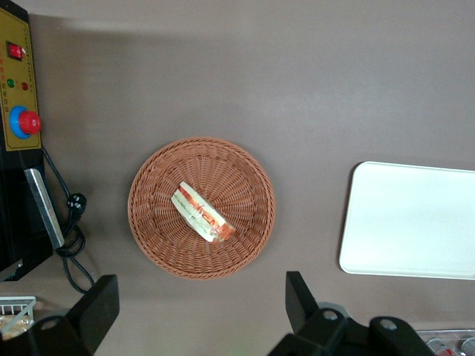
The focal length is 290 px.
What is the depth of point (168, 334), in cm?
67.6
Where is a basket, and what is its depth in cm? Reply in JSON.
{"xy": [225, 174], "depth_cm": 60.9}
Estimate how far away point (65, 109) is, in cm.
57.7
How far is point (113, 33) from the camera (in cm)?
56.1
